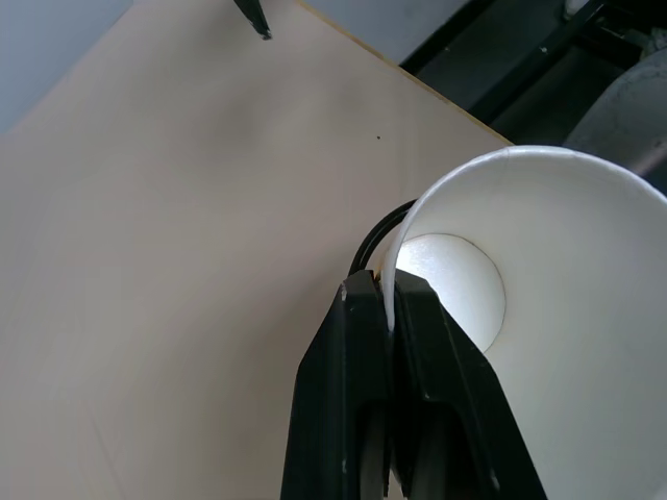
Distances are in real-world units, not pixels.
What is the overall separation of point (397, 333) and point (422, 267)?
0.07 metres

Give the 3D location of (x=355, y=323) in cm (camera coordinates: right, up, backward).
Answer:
(0.4, -1.2, -6.7)

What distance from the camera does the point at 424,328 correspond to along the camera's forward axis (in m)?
0.07

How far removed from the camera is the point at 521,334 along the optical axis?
0.14 m

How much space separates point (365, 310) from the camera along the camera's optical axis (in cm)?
7.0

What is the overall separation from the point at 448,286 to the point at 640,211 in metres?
0.07

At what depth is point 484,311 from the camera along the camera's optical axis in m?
0.14

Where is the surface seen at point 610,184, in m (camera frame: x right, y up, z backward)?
(0.055, 0.013, -0.080)

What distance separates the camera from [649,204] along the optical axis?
79mm

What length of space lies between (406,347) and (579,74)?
1.06m

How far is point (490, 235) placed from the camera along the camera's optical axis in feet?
0.44

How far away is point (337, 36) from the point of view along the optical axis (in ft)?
1.20

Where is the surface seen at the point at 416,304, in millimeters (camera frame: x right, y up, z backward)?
(14, -9, -72)

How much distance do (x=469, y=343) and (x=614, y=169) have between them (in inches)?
1.77

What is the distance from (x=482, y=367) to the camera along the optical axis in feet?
0.21

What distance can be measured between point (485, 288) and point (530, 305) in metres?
0.02

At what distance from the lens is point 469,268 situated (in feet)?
0.47
